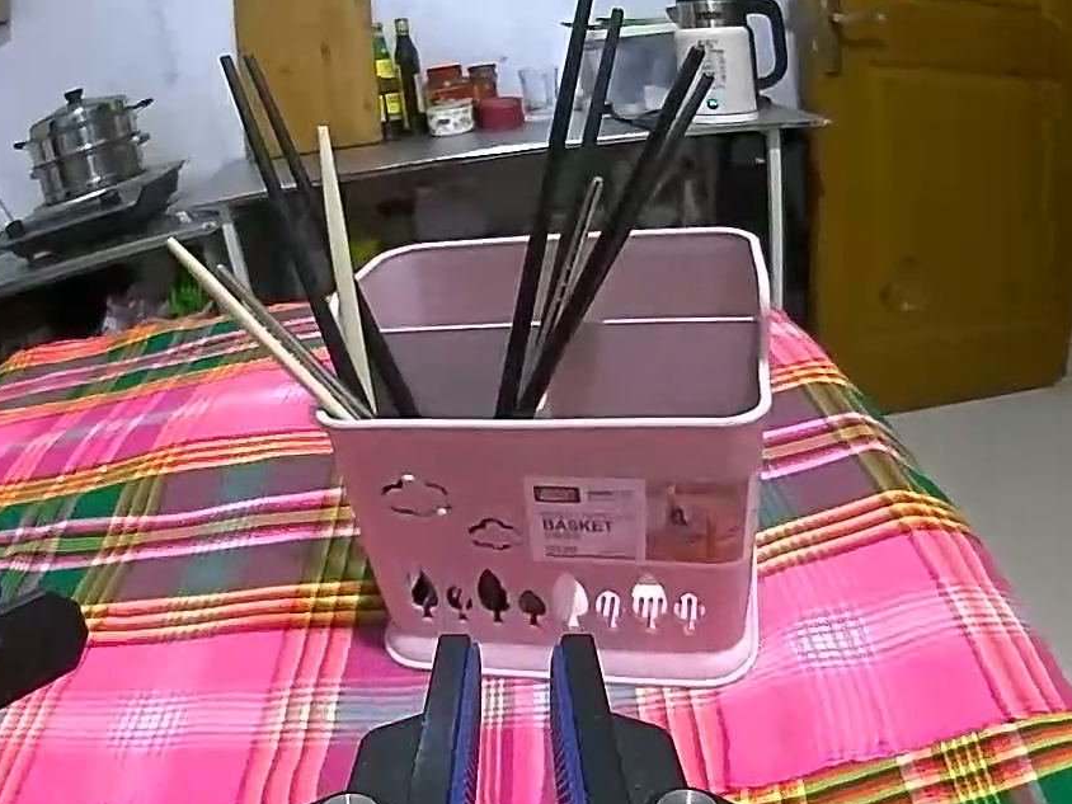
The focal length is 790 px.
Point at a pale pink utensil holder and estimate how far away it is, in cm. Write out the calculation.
Position in the image: (609, 513)
Edges: (332, 439), (761, 459)
Size in pixels = √((761 - 332)² + (459 - 439)²) = 429 px
True size ≈ 13.6 cm
Distance = focal length · true size / size in pixels = 790 · 13.6 / 429 = 25.0 cm
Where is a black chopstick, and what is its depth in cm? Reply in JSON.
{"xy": [389, 376], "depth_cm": 28.3}
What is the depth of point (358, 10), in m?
1.436
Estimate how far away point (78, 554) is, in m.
0.398
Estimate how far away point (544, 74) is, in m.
1.536
